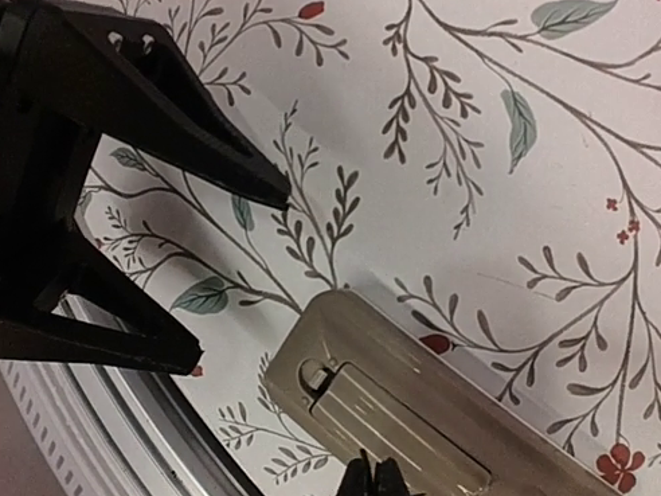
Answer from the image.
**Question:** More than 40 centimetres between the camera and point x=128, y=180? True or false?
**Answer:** false

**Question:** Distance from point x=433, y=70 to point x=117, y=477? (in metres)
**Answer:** Just about 0.254 metres.

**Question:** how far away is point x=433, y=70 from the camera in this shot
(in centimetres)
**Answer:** Looks like 14.4 centimetres.

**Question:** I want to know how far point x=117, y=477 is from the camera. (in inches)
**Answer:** It's 8.5 inches away.

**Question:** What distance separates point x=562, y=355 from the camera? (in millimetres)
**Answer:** Around 127 millimetres.

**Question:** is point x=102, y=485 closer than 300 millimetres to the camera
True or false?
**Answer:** true

